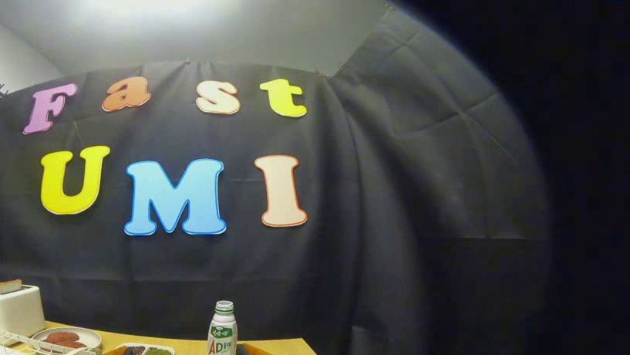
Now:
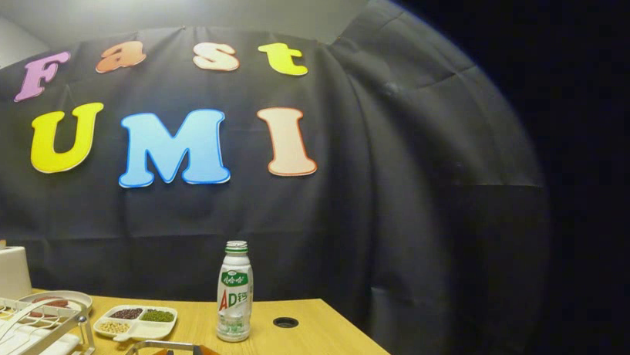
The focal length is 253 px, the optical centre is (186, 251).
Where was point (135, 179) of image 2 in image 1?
[139, 228]
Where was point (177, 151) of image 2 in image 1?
[178, 202]
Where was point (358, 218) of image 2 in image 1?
[344, 263]
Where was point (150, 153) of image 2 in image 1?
[153, 202]
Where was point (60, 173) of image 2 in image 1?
[70, 215]
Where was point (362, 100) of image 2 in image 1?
[358, 144]
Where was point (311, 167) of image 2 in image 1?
[302, 217]
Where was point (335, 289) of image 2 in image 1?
[317, 328]
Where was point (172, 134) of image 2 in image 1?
[174, 185]
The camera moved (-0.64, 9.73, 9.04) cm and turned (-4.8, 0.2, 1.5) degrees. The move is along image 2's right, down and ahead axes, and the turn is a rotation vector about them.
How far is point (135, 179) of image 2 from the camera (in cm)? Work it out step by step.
Match in image 1: (139, 228)
Lens distortion: too large to triangulate
Depth ~ 75.9 cm
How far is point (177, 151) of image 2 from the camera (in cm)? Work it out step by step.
Match in image 1: (178, 202)
Lens distortion: too large to triangulate
Depth ~ 74.2 cm
